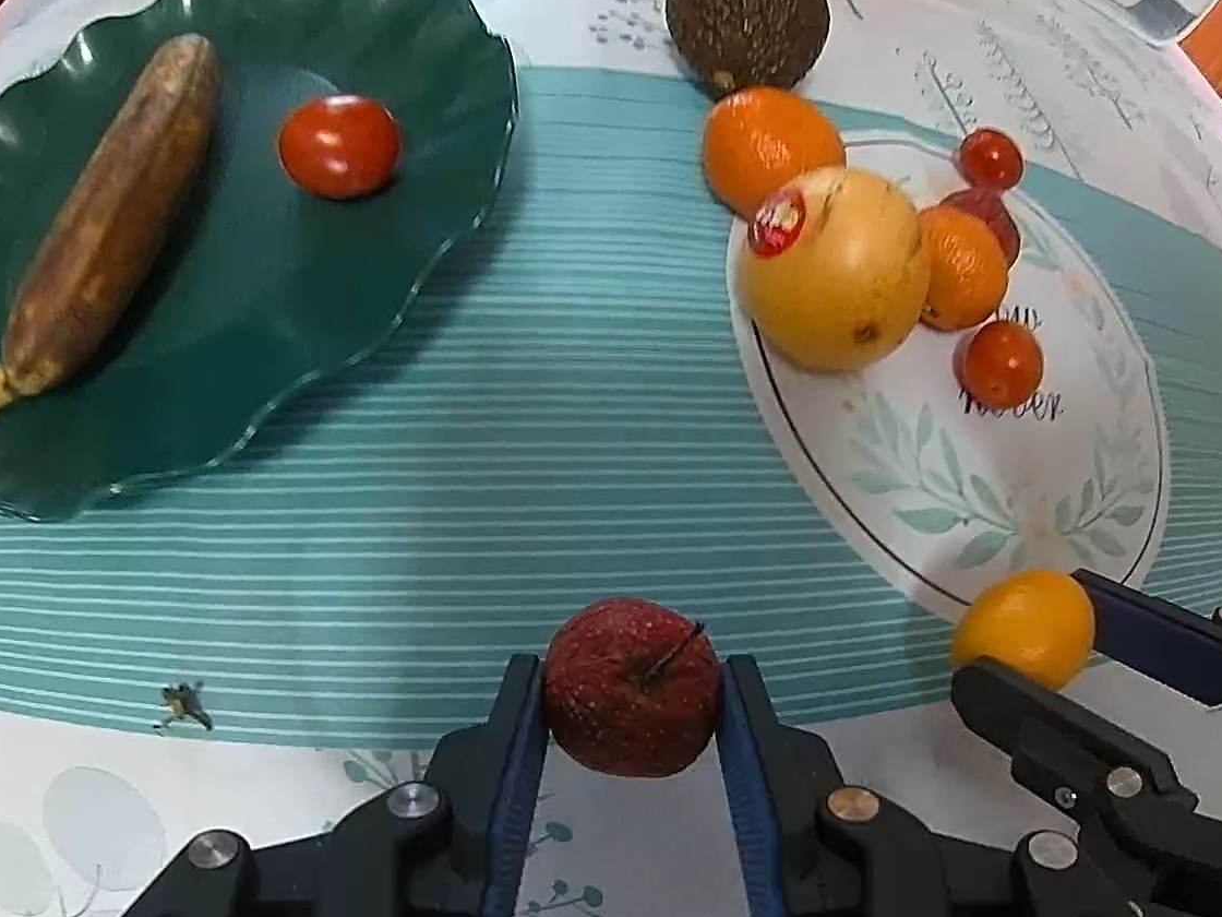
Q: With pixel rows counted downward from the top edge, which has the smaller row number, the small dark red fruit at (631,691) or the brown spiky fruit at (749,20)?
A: the brown spiky fruit
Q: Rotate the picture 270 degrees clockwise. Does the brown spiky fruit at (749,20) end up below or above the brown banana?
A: above
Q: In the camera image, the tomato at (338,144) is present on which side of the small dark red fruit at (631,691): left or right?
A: left
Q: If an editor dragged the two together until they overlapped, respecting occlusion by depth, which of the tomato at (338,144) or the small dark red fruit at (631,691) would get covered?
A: the tomato
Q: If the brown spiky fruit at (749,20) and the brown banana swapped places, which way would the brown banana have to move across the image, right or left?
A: right
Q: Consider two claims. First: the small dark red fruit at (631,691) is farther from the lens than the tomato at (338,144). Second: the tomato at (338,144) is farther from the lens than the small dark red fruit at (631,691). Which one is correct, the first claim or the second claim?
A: the second claim
